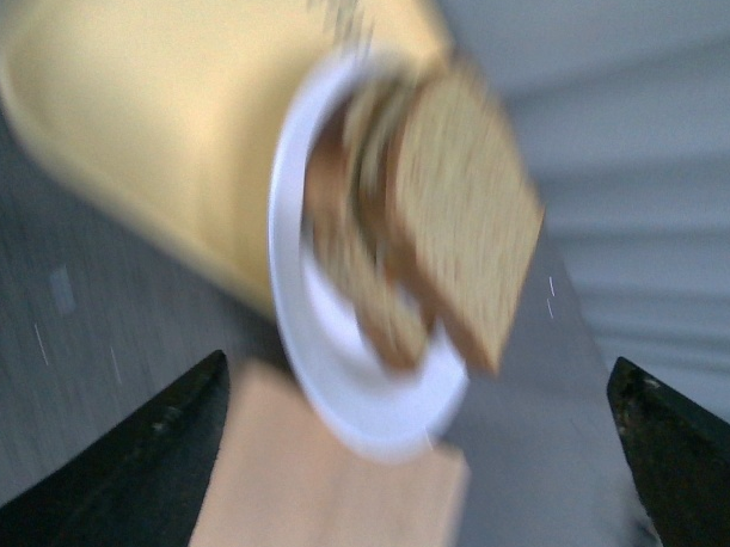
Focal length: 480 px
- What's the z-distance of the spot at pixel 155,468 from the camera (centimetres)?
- 7.1 centimetres
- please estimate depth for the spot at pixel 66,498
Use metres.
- 0.062 metres
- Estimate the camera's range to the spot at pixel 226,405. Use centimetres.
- 9.8 centimetres
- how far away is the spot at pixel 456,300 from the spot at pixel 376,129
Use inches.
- 3.5 inches
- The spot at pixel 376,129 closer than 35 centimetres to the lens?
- Yes
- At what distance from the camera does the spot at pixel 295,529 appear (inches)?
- 8.5 inches
